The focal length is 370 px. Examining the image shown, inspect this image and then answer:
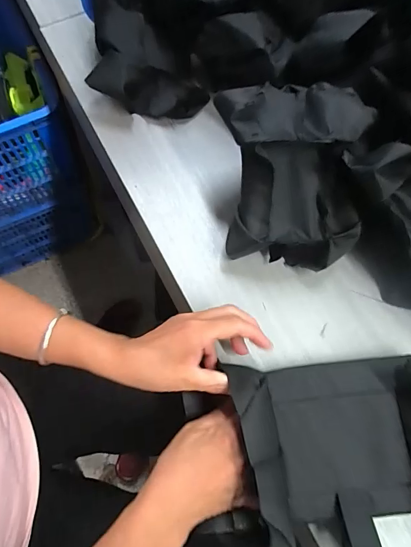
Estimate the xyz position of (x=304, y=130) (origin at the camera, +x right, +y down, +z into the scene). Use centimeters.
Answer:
(9.6, -14.8, 38.4)

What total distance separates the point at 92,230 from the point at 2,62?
0.497m

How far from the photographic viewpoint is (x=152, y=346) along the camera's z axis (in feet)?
1.148

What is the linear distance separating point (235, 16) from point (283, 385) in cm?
42.5

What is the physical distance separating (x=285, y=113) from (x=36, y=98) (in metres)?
0.751

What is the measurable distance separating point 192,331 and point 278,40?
37.4cm

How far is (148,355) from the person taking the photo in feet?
1.141

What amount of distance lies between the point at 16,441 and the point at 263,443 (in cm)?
27.0

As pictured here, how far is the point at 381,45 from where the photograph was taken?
16.36 inches

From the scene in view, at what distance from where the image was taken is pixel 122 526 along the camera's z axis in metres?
0.314

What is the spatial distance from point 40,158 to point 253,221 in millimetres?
577

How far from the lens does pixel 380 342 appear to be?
1.488 feet

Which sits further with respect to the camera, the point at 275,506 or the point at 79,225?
the point at 79,225

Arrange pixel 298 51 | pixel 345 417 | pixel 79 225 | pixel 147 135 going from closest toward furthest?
1. pixel 345 417
2. pixel 298 51
3. pixel 147 135
4. pixel 79 225

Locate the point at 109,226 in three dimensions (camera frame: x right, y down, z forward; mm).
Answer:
(-300, -144, 1055)

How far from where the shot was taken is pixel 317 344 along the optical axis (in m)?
0.443

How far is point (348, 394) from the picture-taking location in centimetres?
39.5

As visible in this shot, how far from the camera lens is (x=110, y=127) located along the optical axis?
0.500 m

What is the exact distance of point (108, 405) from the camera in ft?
1.646

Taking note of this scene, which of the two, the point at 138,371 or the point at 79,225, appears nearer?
the point at 138,371

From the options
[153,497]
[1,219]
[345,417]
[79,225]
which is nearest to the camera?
[153,497]

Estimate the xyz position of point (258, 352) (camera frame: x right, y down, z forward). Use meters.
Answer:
(0.054, 0.088, 0.430)

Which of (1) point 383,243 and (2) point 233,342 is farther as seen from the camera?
(1) point 383,243
